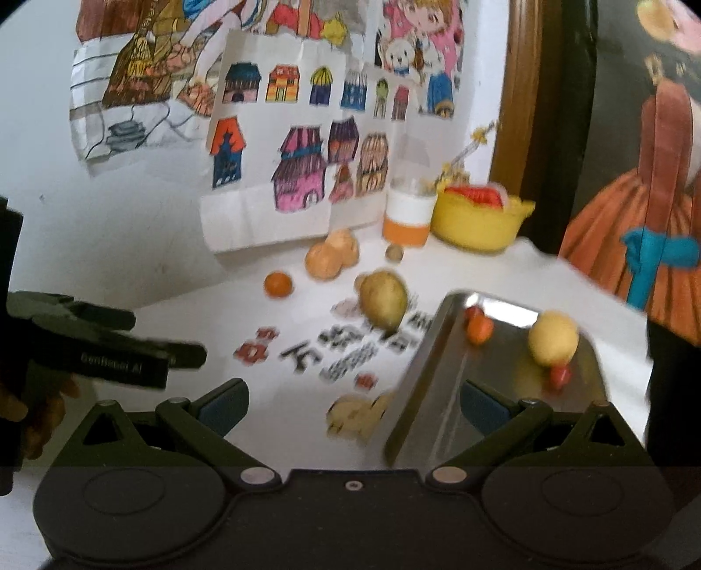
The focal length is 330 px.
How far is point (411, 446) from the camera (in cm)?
22.0
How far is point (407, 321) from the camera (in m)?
0.362
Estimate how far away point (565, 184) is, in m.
0.699
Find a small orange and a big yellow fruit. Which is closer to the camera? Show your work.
Small orange: at (278, 283), depth ~ 36.4 cm
Big yellow fruit: at (553, 337), depth ~ 28.8 cm
Comparison: 28.8 < 36.4
Answer: big yellow fruit
